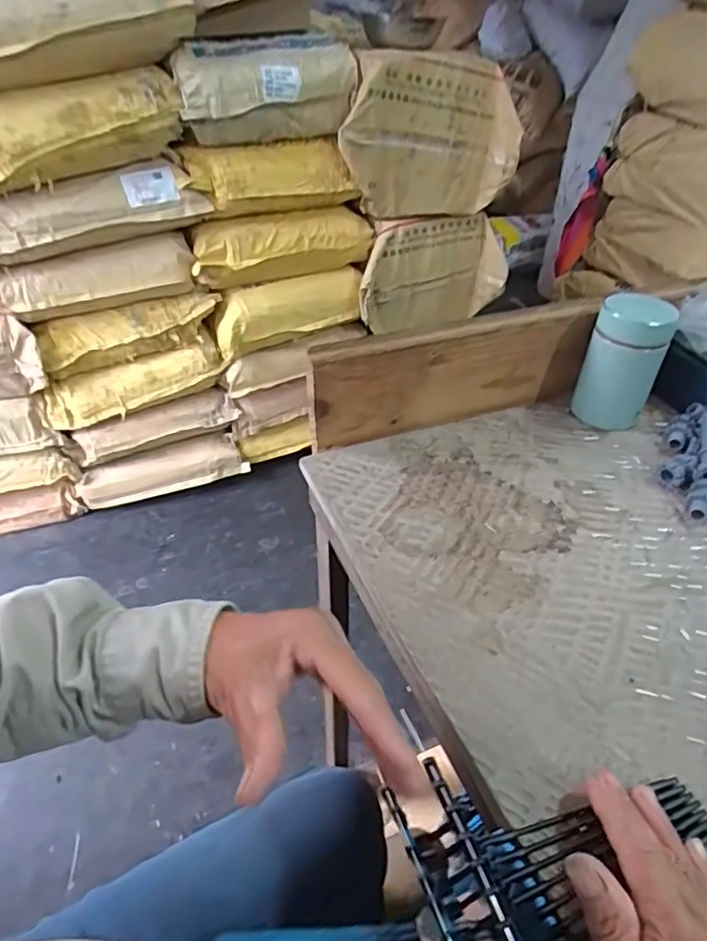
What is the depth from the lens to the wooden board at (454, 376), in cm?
54.8
